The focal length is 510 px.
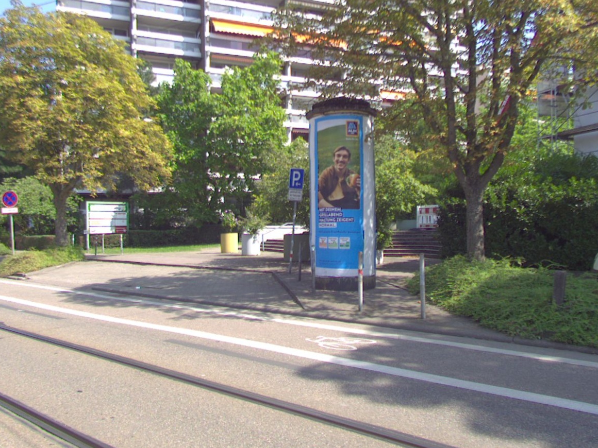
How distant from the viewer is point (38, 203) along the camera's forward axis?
35.0 meters

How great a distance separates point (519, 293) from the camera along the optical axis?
7.85 m

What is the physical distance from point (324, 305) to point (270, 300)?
1533 millimetres

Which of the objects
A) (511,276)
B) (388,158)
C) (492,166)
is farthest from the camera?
(388,158)

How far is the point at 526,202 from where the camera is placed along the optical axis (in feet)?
47.2

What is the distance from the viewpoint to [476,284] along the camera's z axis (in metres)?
9.02

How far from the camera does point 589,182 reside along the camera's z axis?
1539cm

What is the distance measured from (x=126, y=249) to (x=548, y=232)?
1012 inches

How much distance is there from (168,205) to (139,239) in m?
2.83

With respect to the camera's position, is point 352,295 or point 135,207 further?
point 135,207

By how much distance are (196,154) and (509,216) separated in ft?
68.7

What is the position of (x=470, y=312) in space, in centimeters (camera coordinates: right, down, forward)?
(275, 139, 834)

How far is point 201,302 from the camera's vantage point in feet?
35.8

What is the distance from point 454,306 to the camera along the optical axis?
8.92 m

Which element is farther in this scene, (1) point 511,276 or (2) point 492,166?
(2) point 492,166

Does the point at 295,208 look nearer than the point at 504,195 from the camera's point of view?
No

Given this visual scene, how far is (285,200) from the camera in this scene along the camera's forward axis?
16.7m

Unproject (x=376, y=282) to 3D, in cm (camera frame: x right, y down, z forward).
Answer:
(176, 129, 1180)

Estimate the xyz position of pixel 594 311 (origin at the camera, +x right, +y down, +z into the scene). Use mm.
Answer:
(3840, 1106, 6821)

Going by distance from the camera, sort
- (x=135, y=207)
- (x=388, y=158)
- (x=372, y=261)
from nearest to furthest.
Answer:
(x=372, y=261) → (x=388, y=158) → (x=135, y=207)

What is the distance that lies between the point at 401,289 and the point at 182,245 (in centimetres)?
2427

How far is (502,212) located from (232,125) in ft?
60.3

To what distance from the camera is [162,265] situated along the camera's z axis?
19734 mm
